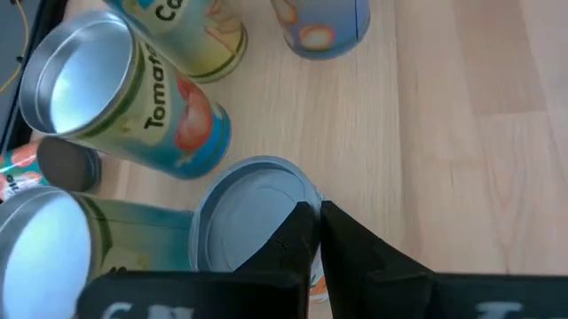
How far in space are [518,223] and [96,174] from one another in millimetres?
383

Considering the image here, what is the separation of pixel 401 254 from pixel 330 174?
16.1 centimetres

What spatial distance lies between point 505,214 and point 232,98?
0.241 metres

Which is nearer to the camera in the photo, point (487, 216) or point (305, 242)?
point (305, 242)

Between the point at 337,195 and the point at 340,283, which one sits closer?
the point at 340,283

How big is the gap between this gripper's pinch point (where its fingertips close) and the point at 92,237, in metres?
0.096

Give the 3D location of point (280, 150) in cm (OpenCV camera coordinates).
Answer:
(-0.5, -1.0, 24.4)

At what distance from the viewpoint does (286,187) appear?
0.134 m

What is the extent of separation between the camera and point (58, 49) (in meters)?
0.151

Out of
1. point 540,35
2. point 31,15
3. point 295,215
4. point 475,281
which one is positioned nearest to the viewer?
point 475,281

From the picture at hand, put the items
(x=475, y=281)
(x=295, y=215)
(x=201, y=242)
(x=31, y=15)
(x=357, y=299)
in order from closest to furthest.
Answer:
(x=475, y=281)
(x=357, y=299)
(x=295, y=215)
(x=201, y=242)
(x=31, y=15)

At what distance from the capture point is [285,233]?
0.077 meters

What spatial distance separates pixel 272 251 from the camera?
0.067 meters

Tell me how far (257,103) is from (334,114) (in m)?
0.071

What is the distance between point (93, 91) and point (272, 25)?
0.191 m

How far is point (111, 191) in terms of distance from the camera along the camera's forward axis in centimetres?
30.7

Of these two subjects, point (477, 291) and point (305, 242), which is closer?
point (477, 291)

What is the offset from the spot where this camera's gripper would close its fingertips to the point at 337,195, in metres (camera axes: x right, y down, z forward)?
(0.029, 0.006, 0.110)

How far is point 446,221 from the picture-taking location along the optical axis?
0.707 feet

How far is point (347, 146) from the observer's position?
22.7 cm

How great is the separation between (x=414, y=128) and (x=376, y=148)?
1.80 inches

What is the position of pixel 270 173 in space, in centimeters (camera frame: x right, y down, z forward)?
(-0.8, 0.5, 13.9)

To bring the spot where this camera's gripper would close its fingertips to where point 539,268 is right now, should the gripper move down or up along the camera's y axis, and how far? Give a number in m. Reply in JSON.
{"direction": "down", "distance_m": 0.052}

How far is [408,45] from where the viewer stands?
0.261m

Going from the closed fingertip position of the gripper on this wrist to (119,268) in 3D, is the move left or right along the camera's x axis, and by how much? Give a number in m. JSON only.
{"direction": "left", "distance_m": 0.083}

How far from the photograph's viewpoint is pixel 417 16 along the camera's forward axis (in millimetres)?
268

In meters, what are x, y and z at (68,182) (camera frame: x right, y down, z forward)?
(-0.210, 0.020, 0.274)
